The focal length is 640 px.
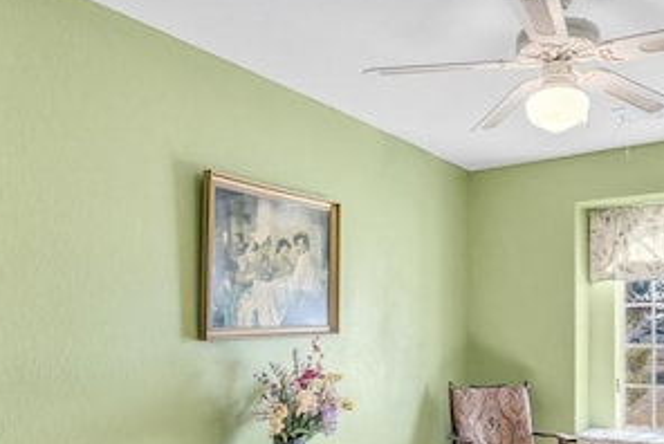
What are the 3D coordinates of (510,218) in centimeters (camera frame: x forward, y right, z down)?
(457, 131, -2)

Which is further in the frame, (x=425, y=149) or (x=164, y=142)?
(x=425, y=149)

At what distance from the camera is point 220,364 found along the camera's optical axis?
115 inches

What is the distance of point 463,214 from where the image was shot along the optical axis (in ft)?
15.5

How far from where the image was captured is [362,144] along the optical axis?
151 inches

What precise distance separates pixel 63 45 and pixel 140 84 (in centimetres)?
30

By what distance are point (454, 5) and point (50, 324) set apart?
180cm

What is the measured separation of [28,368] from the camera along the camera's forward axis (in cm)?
226

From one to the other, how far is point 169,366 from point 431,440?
214cm

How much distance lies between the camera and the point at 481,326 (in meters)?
4.59

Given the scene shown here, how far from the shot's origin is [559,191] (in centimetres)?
435

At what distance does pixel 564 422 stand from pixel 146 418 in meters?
2.83

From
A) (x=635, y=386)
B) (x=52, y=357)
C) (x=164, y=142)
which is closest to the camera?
(x=52, y=357)

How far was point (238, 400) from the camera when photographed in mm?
2957

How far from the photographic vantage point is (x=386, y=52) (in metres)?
2.84

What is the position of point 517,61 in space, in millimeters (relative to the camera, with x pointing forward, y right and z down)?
(2207, 641, -535)

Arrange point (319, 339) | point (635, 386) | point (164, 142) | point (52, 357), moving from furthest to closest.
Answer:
point (635, 386) → point (319, 339) → point (164, 142) → point (52, 357)

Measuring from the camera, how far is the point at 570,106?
6.85 feet

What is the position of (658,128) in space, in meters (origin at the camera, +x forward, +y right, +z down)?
(3.67, 1.94, -0.55)

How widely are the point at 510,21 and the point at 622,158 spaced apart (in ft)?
6.70

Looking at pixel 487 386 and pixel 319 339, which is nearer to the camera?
pixel 319 339

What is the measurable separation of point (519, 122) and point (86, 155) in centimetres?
226

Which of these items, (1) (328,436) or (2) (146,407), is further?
(1) (328,436)
